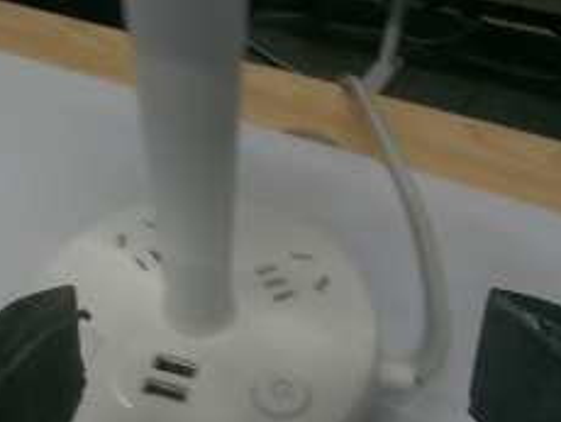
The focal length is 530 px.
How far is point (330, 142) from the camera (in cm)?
32.4
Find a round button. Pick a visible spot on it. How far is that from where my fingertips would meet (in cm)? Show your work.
Where the fingertips would meet: pixel (265, 320), depth ≈ 11.2 cm
Round button: pixel (279, 386), depth ≈ 15.5 cm
Forward = object depth − fingertip depth = 15.5 − 11.2 = 4.3 cm
Right of the fingertips ≈ 0.7 cm
Down from the fingertips ≈ 2.2 cm
Total distance = √(forward² + right² + down²) = √(4.3² + 0.7² + 2.2²) = 4.9 cm
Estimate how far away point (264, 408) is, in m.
0.15
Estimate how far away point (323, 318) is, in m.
0.17
